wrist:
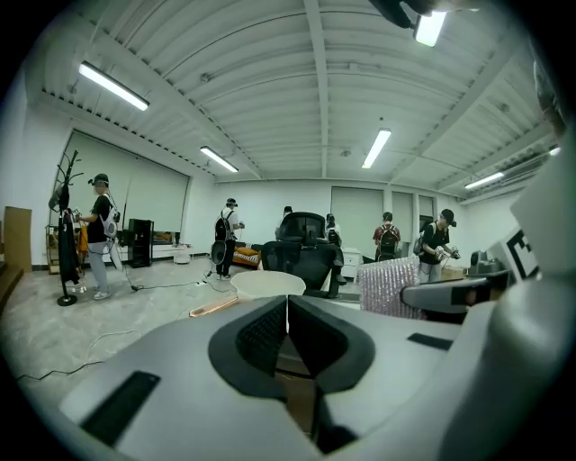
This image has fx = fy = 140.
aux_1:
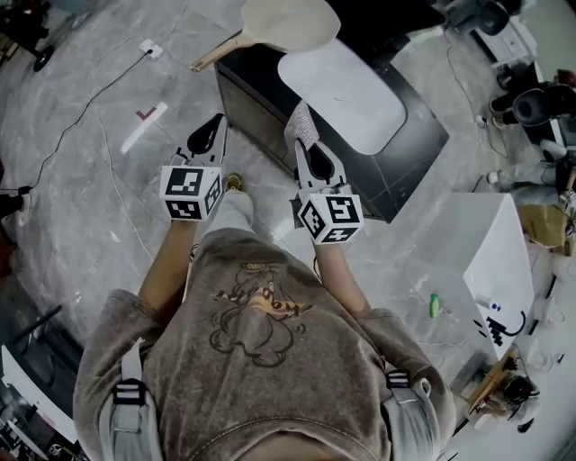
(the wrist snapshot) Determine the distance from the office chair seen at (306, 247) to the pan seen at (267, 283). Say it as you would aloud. thirty centimetres
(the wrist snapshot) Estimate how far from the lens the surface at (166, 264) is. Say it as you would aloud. two hundred sixty-nine centimetres
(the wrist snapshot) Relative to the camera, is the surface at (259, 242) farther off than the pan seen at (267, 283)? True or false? true
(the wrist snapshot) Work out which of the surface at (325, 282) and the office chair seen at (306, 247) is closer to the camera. the office chair seen at (306, 247)
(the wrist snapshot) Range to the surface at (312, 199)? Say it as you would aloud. three hundred eighty-nine centimetres
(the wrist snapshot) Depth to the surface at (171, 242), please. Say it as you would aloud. three hundred thirty-nine centimetres
